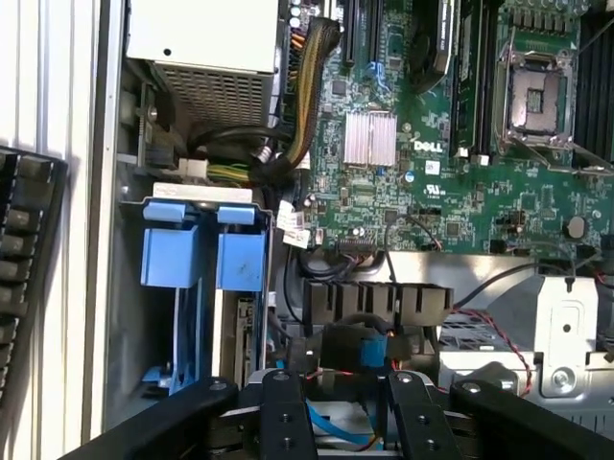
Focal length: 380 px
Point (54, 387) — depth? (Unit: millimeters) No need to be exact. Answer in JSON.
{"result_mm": 320}
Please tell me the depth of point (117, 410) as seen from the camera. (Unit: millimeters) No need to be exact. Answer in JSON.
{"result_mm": 179}
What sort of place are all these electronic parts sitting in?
They are inside an opened metal computer case.
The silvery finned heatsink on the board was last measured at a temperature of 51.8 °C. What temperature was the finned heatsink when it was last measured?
It was measured at 51.8 °C.
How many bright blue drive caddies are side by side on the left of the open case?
Two.
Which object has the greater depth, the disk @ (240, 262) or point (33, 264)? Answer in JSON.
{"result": "point (33, 264)"}
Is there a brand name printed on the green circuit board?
Yes, the word DELL is printed on it in white.
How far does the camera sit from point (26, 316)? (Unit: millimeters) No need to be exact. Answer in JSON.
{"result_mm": 294}
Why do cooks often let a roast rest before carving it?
Resting lets the juices settle back into the meat, so less runs out when it is cut.
